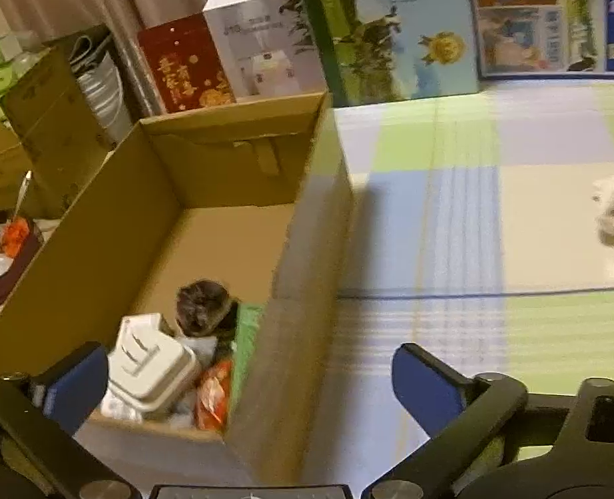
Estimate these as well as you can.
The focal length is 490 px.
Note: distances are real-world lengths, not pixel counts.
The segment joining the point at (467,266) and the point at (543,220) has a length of 94 mm.
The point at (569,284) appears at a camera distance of 380 mm.
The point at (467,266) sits 424 mm from the camera.
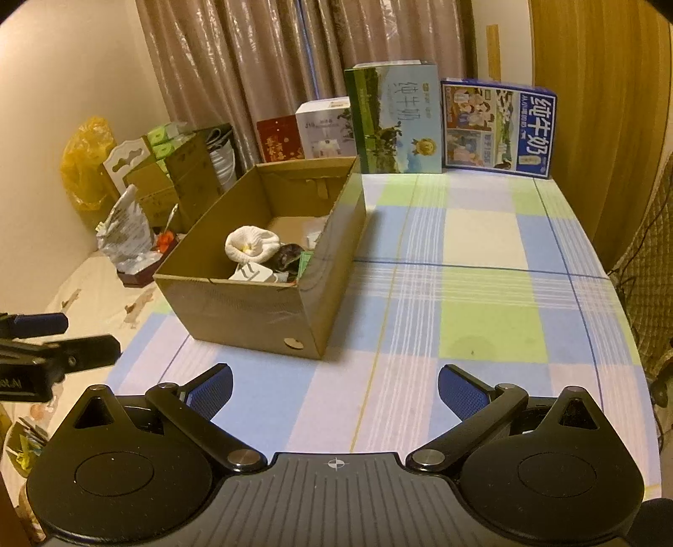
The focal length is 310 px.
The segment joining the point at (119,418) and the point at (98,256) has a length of 1755 mm.
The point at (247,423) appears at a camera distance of 333 mm.
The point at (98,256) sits 1315 mm from the camera.
